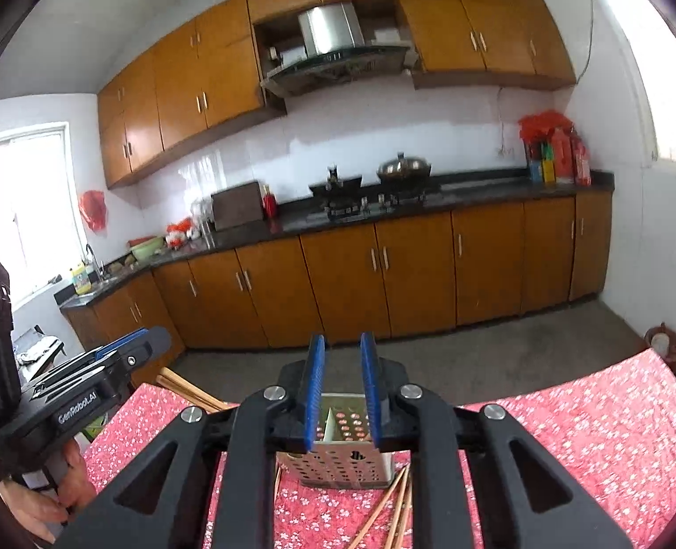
* **the pale green perforated holder camera depth:** 23.8 centimeters
* **viewer distance to the spot at x=560, y=365:** 96.5 centimeters
